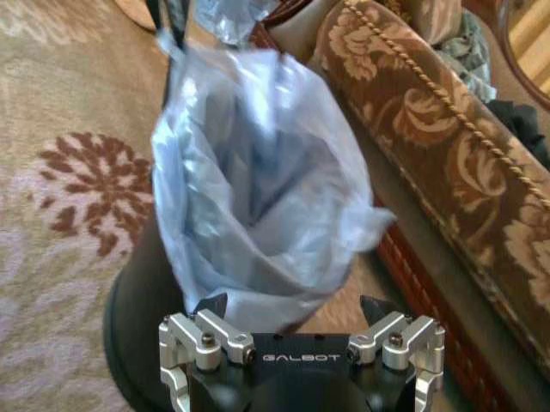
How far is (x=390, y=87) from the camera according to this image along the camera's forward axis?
2.435 ft

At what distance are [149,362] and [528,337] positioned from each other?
0.721 meters

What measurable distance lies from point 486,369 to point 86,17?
119.5 centimetres

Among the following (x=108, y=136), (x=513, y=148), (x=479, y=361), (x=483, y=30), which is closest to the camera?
(x=108, y=136)

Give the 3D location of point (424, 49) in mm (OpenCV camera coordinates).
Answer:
(389, -322, 733)

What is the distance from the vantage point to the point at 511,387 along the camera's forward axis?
0.667 m

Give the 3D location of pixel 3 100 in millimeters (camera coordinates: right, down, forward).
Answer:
(-432, -131, 439)

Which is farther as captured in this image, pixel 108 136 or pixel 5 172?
pixel 108 136

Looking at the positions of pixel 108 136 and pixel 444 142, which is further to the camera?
pixel 444 142

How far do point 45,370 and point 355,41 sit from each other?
84.3 centimetres

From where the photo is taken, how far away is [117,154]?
0.528 meters

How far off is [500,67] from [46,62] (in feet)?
5.675

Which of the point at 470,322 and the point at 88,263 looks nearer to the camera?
the point at 88,263

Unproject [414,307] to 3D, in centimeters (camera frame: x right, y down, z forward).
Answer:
(38.0, 20.1, 77.2)

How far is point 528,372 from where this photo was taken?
2.122ft

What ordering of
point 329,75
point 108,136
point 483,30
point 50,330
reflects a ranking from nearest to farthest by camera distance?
point 50,330, point 108,136, point 329,75, point 483,30

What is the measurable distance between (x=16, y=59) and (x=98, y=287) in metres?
0.372

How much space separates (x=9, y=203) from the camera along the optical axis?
1.211ft

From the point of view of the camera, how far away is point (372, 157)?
84.1 centimetres

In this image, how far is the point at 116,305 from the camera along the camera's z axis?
0.347 meters

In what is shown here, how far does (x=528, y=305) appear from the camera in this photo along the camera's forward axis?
57.4 cm

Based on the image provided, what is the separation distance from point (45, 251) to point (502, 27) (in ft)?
6.079

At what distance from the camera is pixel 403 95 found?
0.725 meters
